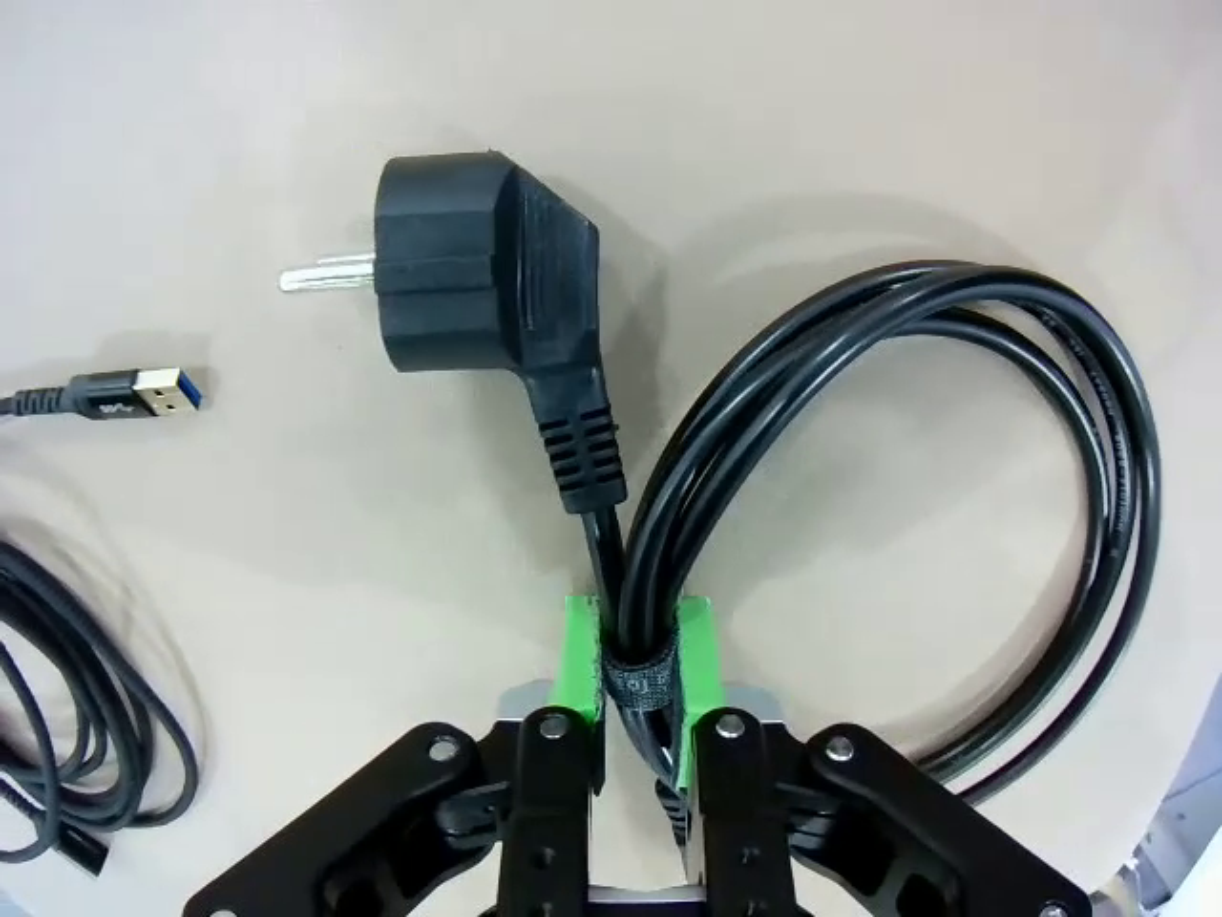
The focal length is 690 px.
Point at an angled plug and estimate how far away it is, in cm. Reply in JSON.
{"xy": [487, 251], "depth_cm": 9.6}
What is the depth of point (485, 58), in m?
0.11
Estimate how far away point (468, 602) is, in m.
0.15
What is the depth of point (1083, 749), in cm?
18.7
